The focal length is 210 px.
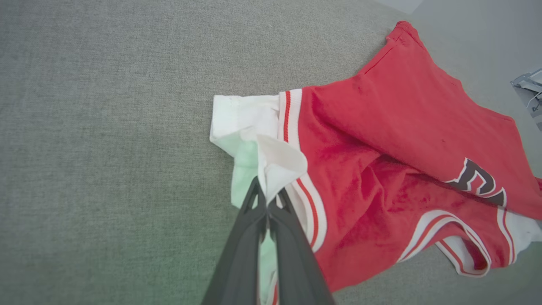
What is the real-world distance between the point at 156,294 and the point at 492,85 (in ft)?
1.570

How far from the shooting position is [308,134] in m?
0.151

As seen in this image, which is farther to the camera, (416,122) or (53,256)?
(416,122)

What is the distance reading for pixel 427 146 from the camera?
6.80 inches

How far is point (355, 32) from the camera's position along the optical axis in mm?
239

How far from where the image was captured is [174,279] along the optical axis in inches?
4.58

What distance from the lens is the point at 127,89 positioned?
142mm

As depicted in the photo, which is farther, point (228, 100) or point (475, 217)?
point (475, 217)

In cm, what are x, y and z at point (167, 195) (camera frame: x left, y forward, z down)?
(6.4, 12.8, 3.1)

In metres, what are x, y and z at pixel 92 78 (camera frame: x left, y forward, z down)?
(0.123, 0.139, -0.046)

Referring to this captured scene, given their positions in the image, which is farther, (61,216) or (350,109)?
(350,109)

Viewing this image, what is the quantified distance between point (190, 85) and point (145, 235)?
4.14 inches

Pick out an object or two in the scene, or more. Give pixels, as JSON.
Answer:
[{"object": "white sleeve", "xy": [275, 165]}]

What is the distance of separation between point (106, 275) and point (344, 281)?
139 millimetres

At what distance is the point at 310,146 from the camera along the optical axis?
15.0 cm

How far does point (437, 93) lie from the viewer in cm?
22.4

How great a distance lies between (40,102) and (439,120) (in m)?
0.327

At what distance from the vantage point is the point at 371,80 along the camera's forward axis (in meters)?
0.195
